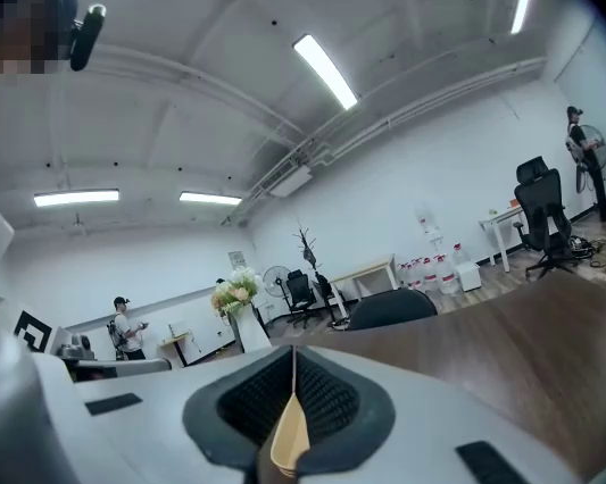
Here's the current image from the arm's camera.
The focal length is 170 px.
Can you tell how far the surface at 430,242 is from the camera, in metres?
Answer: 2.369 m.
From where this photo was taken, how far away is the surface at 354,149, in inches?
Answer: 121.1 in.
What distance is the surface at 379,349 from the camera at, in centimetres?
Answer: 37.9 cm.
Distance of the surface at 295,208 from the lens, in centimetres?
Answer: 389.0 cm.
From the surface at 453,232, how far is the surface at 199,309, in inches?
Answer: 185.4 in.
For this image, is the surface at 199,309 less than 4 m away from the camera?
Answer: Yes.
